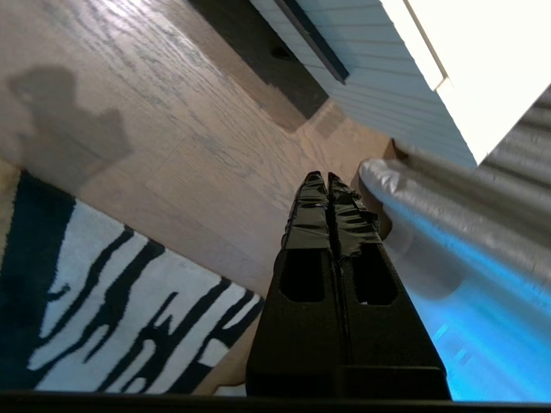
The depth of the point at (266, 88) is 29 inches.
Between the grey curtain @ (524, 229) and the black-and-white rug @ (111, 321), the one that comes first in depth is the grey curtain.
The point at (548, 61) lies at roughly 16 inches from the camera.
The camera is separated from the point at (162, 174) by 28 inches.
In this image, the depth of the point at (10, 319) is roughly 27 inches.
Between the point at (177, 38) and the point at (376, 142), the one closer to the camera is the point at (177, 38).
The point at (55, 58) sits 24 inches from the camera.
